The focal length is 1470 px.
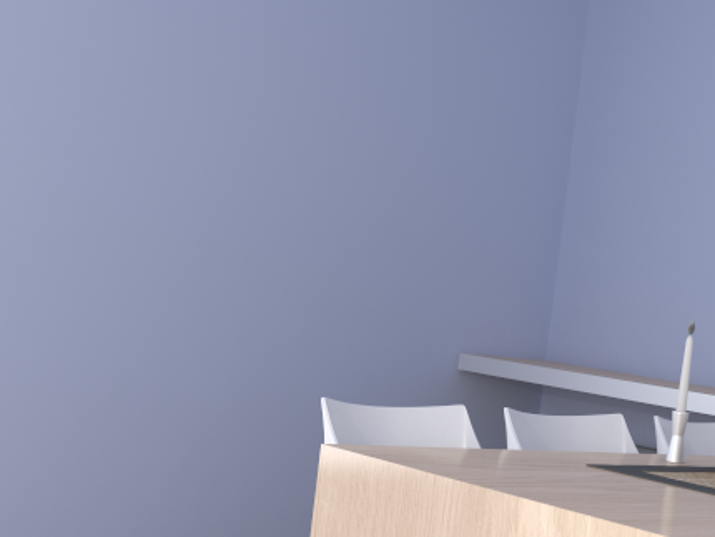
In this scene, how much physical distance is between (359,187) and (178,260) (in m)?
0.77

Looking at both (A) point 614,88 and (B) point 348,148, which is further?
(A) point 614,88

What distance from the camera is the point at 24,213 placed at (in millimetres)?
4465

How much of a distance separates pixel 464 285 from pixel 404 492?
9.05 feet

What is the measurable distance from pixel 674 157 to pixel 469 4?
94 cm

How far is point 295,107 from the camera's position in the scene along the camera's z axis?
5032 mm

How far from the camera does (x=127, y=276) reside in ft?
15.4

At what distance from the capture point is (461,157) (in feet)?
18.0

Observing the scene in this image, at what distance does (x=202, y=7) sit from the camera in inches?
189

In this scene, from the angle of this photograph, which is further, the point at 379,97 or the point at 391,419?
the point at 379,97

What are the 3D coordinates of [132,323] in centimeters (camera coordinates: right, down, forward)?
(-72, 18, 471)

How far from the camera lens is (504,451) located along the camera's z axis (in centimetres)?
334

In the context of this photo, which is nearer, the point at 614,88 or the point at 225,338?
the point at 225,338

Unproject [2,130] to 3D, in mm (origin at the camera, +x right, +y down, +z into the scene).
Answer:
(-1047, -406, 4406)

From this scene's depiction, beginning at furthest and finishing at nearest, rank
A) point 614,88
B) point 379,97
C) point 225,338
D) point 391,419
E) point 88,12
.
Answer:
point 614,88
point 379,97
point 225,338
point 88,12
point 391,419

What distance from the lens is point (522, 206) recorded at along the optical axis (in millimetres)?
5705

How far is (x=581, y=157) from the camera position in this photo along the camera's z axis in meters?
5.80

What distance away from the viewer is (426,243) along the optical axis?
214 inches

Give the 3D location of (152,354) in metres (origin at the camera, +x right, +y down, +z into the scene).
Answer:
(-0.66, 0.28, 4.76)

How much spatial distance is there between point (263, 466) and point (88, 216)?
108 centimetres

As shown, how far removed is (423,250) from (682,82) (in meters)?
1.14

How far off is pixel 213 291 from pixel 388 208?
0.78 meters

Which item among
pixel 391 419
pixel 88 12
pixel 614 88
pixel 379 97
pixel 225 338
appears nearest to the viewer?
pixel 391 419
